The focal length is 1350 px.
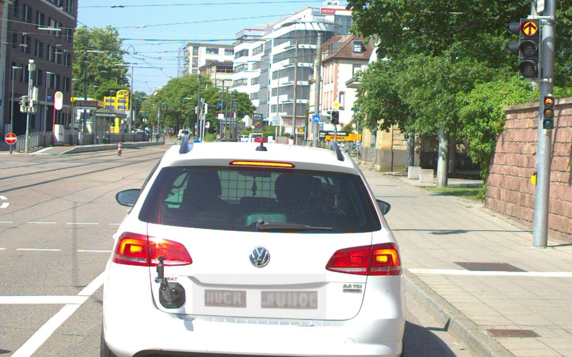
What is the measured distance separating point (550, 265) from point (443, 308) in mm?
4392

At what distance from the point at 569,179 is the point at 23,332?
12.5m

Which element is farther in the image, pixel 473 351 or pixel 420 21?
pixel 420 21

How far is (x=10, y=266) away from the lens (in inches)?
562

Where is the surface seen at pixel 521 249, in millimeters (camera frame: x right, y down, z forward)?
(3233, 967, 18555)

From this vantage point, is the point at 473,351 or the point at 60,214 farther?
the point at 60,214

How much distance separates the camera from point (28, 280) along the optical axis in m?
13.1

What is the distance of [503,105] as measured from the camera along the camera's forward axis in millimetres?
25481

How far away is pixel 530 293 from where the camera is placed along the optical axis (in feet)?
41.7

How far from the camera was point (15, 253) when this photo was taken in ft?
52.1

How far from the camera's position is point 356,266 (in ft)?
23.3

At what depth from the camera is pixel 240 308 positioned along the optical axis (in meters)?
7.09

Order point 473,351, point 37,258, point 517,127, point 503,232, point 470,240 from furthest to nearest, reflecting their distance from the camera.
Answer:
1. point 517,127
2. point 503,232
3. point 470,240
4. point 37,258
5. point 473,351

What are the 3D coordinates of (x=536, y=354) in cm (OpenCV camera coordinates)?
(166, 115, 894)

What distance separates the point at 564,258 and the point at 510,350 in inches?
323

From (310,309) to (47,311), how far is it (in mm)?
4284

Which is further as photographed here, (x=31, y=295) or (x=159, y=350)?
(x=31, y=295)

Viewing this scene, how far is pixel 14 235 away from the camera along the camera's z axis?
60.0 feet

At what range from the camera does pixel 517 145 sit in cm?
2517

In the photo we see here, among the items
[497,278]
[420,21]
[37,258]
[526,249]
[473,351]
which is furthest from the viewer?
[420,21]

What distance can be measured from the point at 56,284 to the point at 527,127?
44.0 feet

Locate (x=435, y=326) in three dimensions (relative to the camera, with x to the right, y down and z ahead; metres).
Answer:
(1.22, 1.21, 11.09)

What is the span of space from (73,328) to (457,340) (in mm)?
2899
